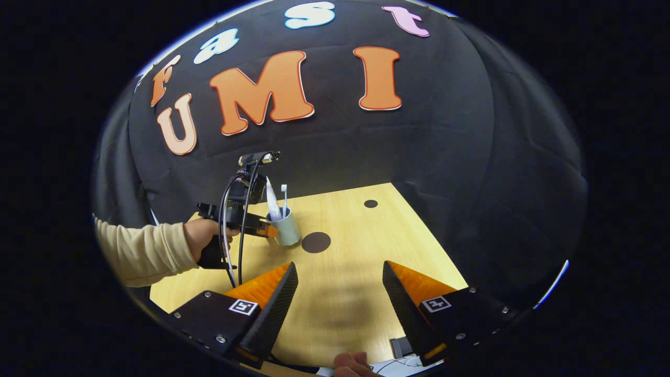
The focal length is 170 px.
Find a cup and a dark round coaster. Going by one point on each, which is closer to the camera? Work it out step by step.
Cup: at (287, 226), depth ≈ 44.1 cm
Dark round coaster: at (317, 240), depth ≈ 51.8 cm
Depths: 44.1 < 51.8
Closer to the camera: cup
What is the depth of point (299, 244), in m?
0.508
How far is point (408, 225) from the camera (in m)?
0.516
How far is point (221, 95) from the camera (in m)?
0.418
